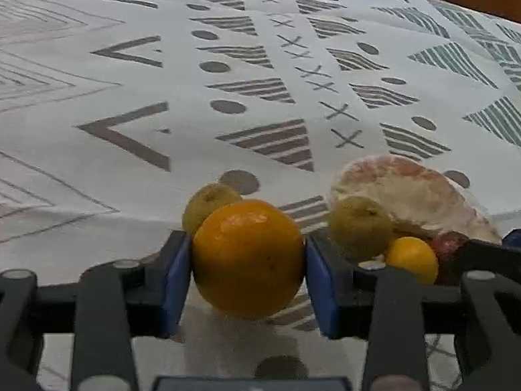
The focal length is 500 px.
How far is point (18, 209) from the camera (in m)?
0.181
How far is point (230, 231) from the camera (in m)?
0.133
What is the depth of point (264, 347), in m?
0.161
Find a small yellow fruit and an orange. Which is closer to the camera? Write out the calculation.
Small yellow fruit: pixel (410, 253), depth ≈ 18.4 cm
Orange: pixel (246, 247), depth ≈ 13.1 cm
Compare the depths: 13.1 < 18.4
Closer to the camera: orange
